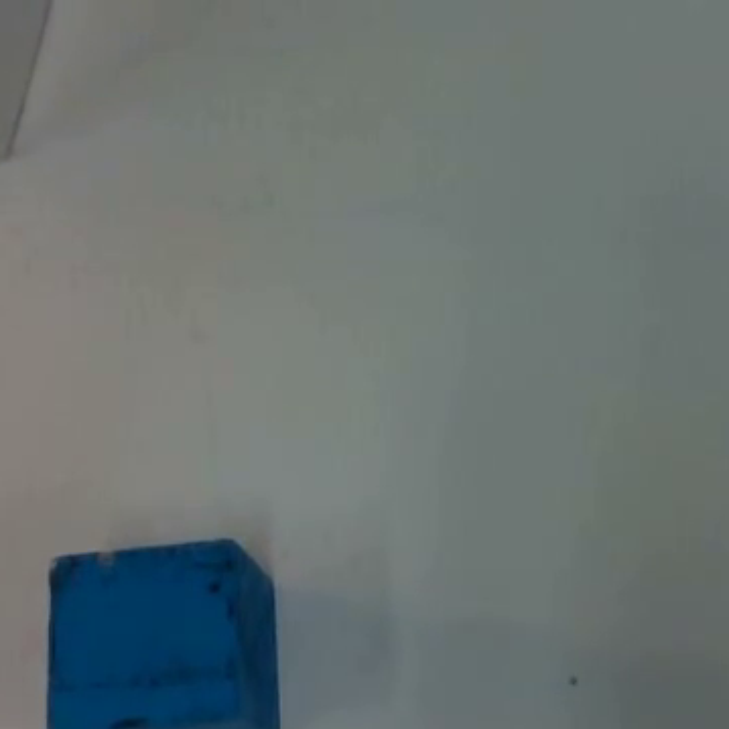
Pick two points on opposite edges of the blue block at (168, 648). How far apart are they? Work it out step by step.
Actual span ≈ 6.4 cm
Edges: (48, 653), (276, 644)
Span in the image = √((276 - 48)² + (653 - 644)²) = 228 px
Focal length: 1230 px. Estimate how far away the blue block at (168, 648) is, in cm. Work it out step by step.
Distance = focal length × actual span / span in the image = 1230 × 6.4 / 228 = 34.5 cm
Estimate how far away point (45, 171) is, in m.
0.432
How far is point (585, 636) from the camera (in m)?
0.381
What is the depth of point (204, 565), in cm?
33.5
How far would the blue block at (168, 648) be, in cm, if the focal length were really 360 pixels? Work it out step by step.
Distance = focal length × actual span / span in the image = 360 × 6.4 / 228 = 10.1 cm
